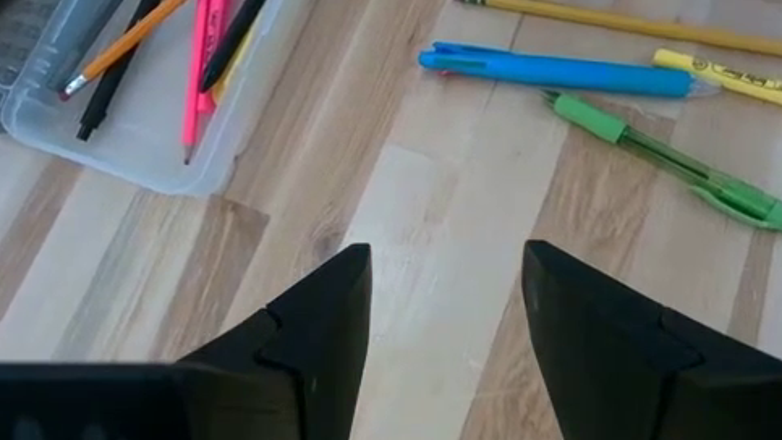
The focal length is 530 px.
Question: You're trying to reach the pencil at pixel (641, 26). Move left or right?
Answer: right

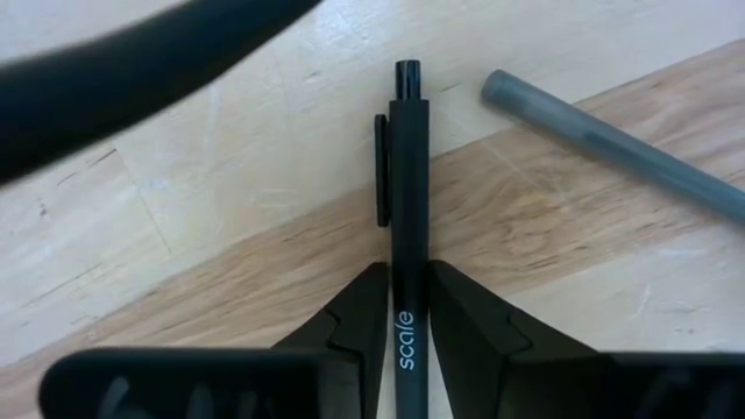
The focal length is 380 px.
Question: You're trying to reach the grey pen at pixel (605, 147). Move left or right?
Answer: right

